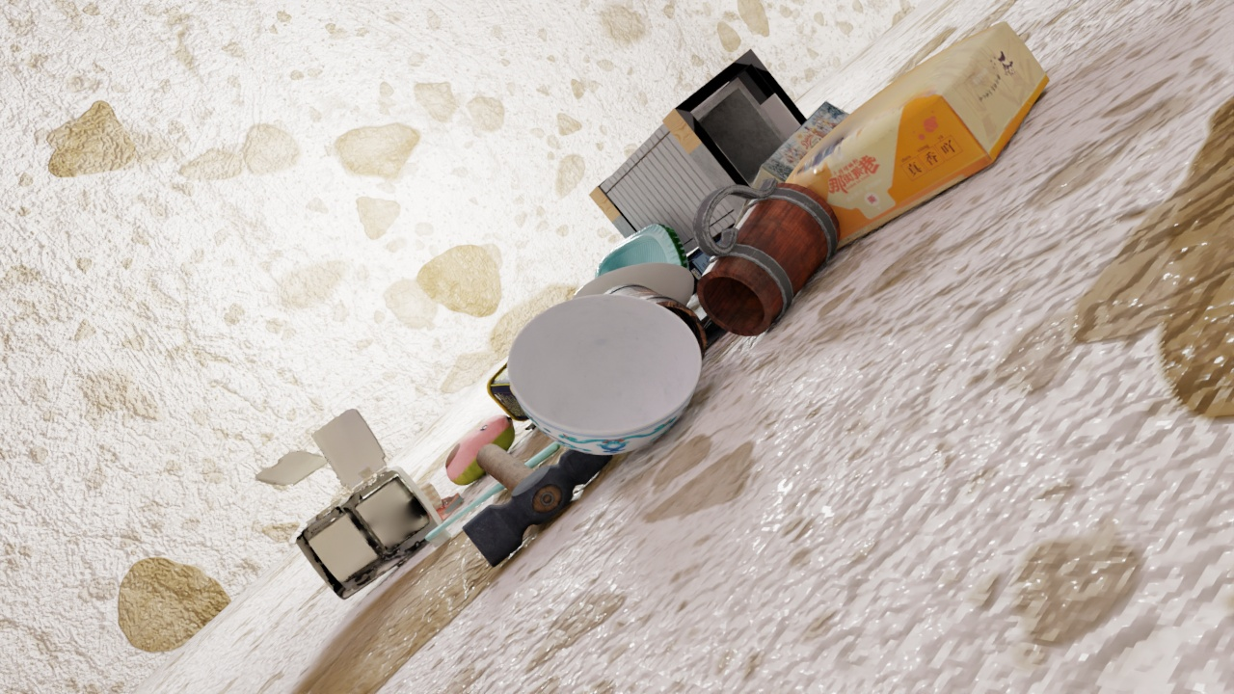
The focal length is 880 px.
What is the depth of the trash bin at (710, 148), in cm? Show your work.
Edges: (775, 79), (622, 235)
True span ≈ 27.1 cm
Span in the image = √((775 − 622)² + (235 − 79)²) = 219 px
Depth = focal length × true span ÷ span in the image = 880 × 27.1 ÷ 219 = 108.9 cm
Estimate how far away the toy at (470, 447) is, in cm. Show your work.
Edges: (510, 418), (450, 480)
True span ≈ 11.1 cm
Span in the image = √((510 − 450)² + (480 − 418)²) = 86 px
Depth = focal length × true span ÷ span in the image = 880 × 11.1 ÷ 86 = 113.6 cm
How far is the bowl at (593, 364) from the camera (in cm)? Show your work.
Edges: (508, 370), (701, 370)
True span ≈ 14.9 cm
Span in the image = 701 − 508 = 193 px
Depth = focal length × true span ÷ span in the image = 880 × 14.9 ÷ 193 = 67.9 cm
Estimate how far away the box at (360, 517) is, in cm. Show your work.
Edges: (313, 433), (407, 559)
True span ≈ 18.1 cm
Span in the image = √((407 − 313)² + (559 − 433)²) = 157 px
Depth = focal length × true span ÷ span in the image = 880 × 18.1 ÷ 157 = 101.5 cm
